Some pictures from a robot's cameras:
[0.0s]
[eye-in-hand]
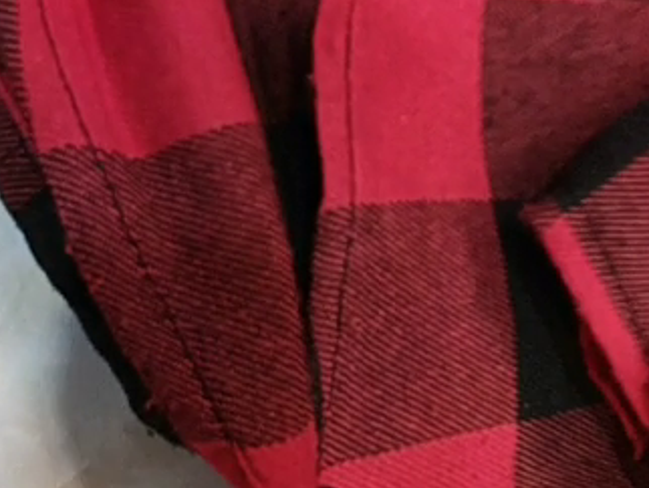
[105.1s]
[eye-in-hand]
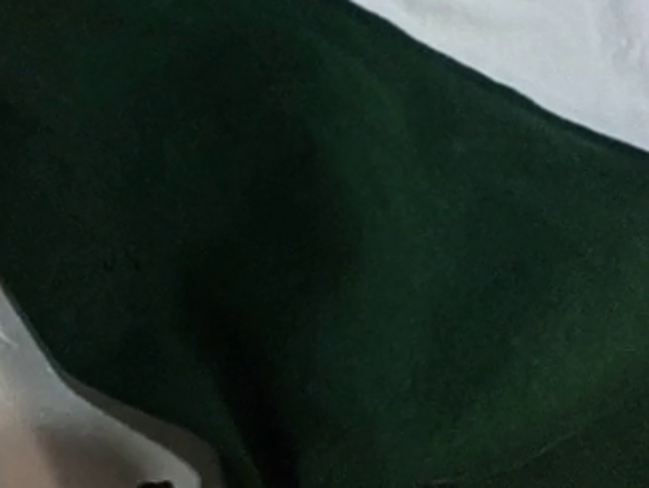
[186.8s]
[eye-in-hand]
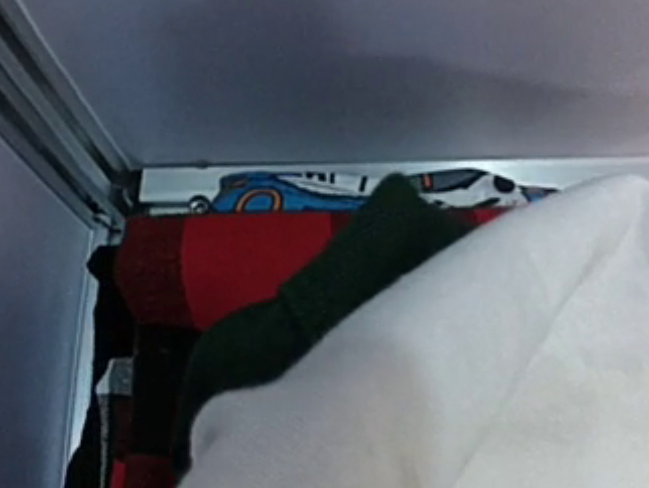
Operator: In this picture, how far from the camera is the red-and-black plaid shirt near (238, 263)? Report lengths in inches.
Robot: Maybe 7 inches.
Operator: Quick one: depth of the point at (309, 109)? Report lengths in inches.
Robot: The camera is 13 inches from the point at (309, 109).
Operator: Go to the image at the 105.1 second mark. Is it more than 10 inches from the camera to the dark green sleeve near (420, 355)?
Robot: No
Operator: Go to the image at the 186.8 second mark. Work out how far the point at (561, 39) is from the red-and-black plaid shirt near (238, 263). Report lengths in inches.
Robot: I get 7 inches.
